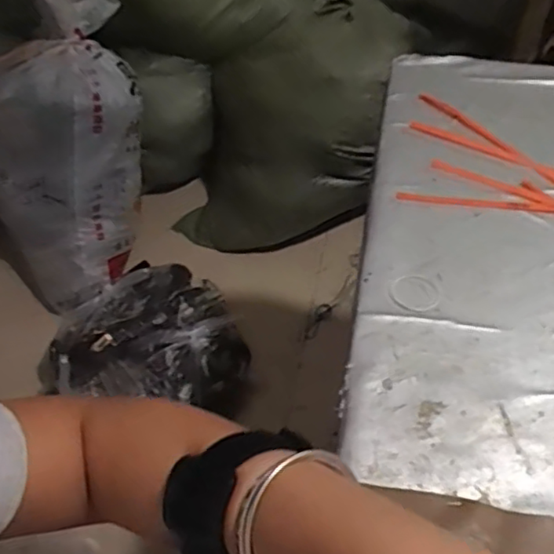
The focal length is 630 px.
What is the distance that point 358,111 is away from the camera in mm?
1244

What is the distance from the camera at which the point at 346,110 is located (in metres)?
1.24

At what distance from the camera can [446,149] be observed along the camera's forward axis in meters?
0.66

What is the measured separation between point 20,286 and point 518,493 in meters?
1.26

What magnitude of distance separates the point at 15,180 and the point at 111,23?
399mm

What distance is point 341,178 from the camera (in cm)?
133.6

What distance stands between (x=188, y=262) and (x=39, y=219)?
0.34 meters

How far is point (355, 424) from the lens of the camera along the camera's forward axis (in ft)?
1.52

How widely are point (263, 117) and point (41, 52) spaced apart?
447 mm

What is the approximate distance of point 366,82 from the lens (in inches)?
48.10

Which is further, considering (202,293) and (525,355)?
(202,293)

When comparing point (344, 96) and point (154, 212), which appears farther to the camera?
point (154, 212)

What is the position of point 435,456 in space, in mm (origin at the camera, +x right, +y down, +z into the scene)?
(111, 126, 447)

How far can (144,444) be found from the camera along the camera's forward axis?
0.31m

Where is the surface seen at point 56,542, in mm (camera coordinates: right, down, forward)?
(-179, 216, 506)

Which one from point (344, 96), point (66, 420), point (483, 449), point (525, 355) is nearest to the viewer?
point (66, 420)

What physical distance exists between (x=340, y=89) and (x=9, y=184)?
697mm

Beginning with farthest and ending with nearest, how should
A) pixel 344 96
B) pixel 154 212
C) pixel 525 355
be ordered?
pixel 154 212
pixel 344 96
pixel 525 355

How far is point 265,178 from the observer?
1.38 meters

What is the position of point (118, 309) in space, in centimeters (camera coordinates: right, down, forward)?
(-31.4, 6.5, 123.8)

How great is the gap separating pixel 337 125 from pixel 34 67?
604 millimetres

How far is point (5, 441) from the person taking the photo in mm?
288

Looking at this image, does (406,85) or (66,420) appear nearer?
(66,420)
